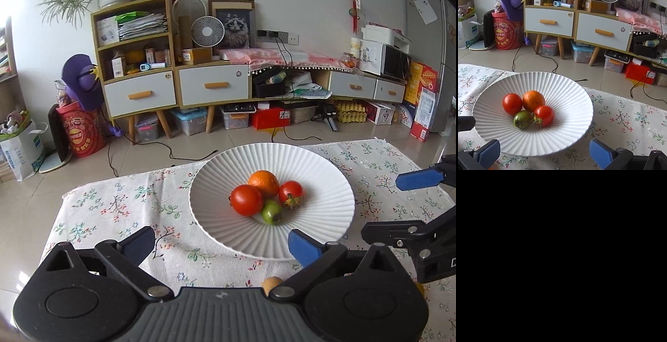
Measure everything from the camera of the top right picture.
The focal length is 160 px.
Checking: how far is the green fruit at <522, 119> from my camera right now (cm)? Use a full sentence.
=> The distance between the lens and the green fruit at <522, 119> is 25.9 cm.
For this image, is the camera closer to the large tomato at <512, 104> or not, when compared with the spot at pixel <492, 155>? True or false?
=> False
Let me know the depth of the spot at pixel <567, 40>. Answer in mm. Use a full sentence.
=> Looking through the camera, the spot at pixel <567, 40> is about 1216 mm away.
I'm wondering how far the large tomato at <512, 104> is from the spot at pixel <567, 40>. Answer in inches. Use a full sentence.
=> The segment joining the spot at pixel <567, 40> and the large tomato at <512, 104> has a length of 40.4 in.
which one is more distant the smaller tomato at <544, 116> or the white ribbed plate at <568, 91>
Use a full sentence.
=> Of the smaller tomato at <544, 116> and the white ribbed plate at <568, 91>, the more distant from the viewpoint is the white ribbed plate.
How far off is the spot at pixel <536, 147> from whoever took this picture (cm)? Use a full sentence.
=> Along the camera's viewing axis, the spot at pixel <536, 147> is 21.0 cm out.
